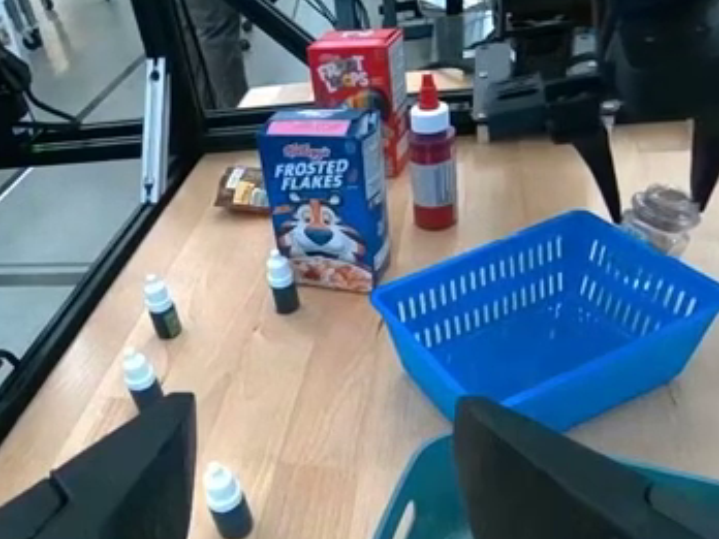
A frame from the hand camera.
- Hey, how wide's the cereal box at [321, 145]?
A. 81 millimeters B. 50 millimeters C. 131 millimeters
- A
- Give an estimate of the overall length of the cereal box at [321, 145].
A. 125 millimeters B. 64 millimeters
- A
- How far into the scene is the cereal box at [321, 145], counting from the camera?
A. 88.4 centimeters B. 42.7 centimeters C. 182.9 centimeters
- B
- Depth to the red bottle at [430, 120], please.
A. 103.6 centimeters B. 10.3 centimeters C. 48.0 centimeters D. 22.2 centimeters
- C
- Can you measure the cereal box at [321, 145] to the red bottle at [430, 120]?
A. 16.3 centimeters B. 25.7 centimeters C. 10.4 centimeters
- C
